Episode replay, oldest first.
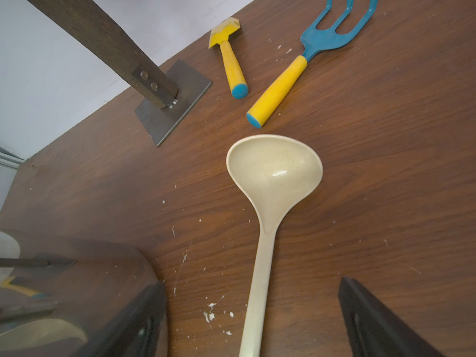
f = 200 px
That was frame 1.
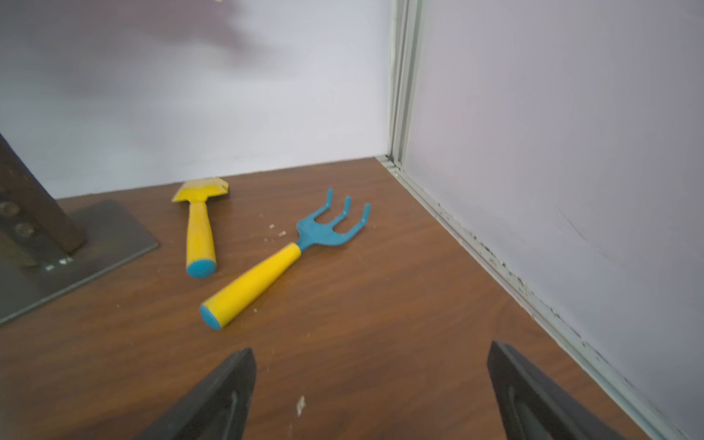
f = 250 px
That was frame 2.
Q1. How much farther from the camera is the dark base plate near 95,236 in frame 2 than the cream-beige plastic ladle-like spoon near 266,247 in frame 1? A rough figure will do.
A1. 10 cm

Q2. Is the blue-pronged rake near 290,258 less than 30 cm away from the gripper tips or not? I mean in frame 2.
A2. yes

